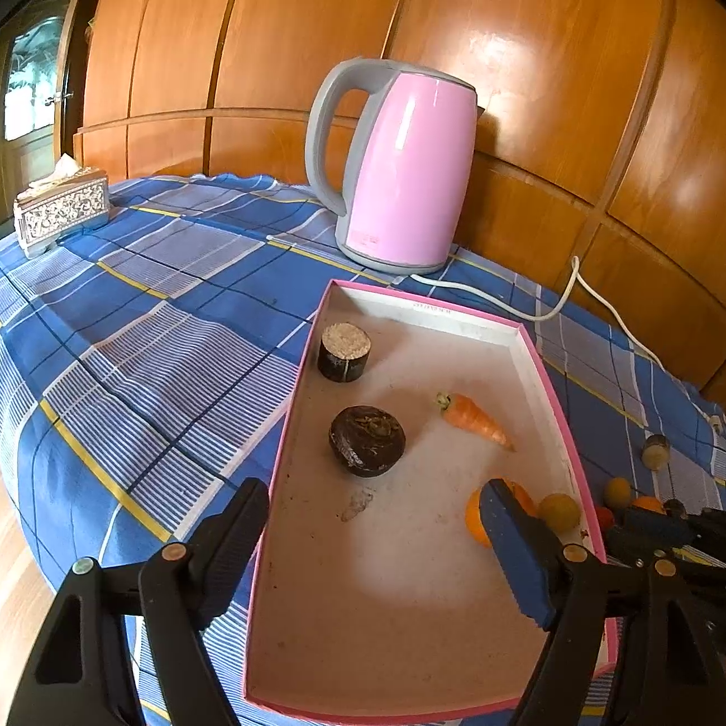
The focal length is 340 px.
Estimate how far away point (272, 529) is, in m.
0.16
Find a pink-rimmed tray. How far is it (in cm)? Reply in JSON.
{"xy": [292, 426], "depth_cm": 18.6}
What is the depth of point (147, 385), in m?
0.20
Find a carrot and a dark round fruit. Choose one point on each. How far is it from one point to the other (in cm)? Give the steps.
Carrot: at (473, 419), depth ≈ 22.6 cm
Dark round fruit: at (368, 440), depth ≈ 18.5 cm
Gap across the image ≈ 7.1 cm
Depth gap = 22.6 − 18.5 = 4.1 cm
Total distance = √(gap across the image² + depth gap²) = √(7.1² + 4.1²) = 8.2 cm
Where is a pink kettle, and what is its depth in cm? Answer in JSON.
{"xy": [404, 167], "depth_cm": 29.5}
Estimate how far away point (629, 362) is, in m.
0.39
